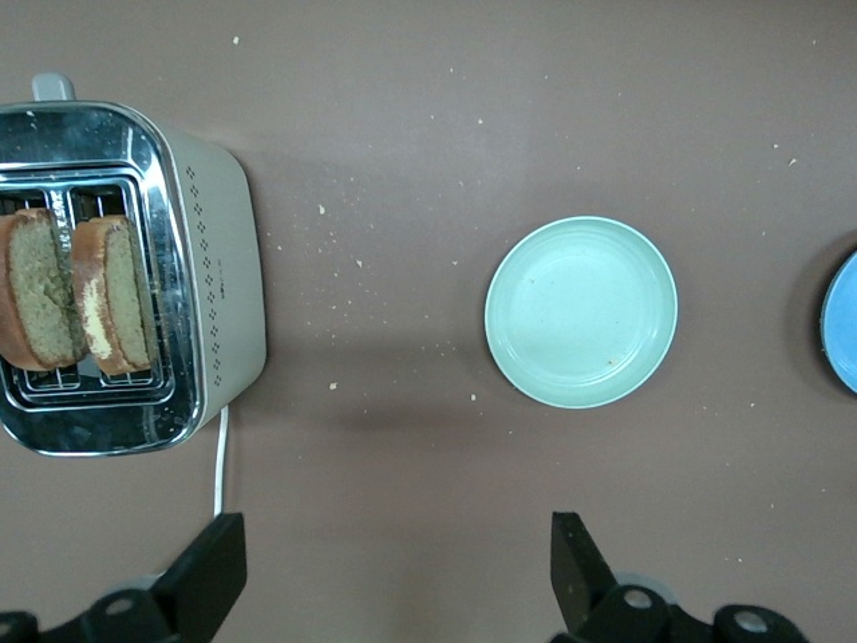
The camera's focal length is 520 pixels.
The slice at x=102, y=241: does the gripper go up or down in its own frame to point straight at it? Up
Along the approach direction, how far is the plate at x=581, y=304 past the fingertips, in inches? 15.2 in
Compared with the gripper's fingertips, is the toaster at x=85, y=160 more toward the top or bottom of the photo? Top
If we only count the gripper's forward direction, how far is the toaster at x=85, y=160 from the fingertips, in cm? 18.8 cm
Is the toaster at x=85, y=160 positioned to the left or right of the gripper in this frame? Left
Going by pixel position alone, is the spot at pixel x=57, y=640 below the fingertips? Yes
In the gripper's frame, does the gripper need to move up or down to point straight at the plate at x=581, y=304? Up
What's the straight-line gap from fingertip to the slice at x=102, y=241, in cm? 26.6 cm
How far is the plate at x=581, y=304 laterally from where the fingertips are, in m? Right by 0.166 m
